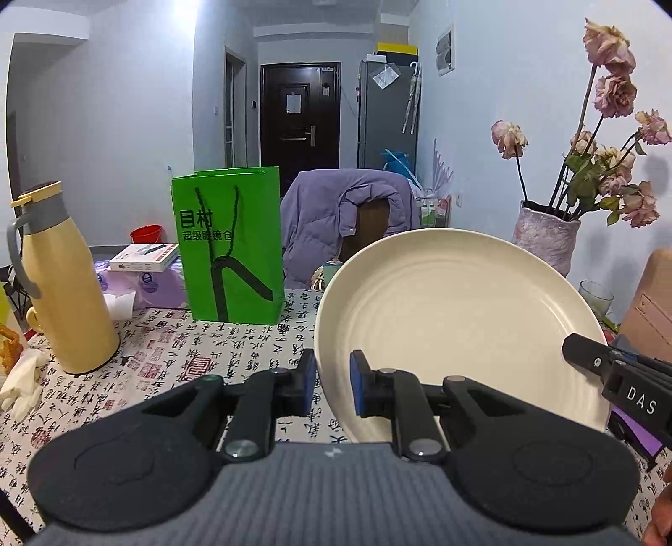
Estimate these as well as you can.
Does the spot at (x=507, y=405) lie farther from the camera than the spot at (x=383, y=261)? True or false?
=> False.
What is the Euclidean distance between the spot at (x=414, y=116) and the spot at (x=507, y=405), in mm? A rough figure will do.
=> Around 3125 millimeters.
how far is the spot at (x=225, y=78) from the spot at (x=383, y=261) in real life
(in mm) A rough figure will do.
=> Around 3716 millimeters.
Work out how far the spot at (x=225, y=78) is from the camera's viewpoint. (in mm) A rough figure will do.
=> Around 2877 millimeters.
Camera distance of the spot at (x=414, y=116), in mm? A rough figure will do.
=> Around 2658 millimeters.
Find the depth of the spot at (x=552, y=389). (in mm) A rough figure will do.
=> Around 157 millimeters.
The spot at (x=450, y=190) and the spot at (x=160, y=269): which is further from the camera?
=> The spot at (x=450, y=190).
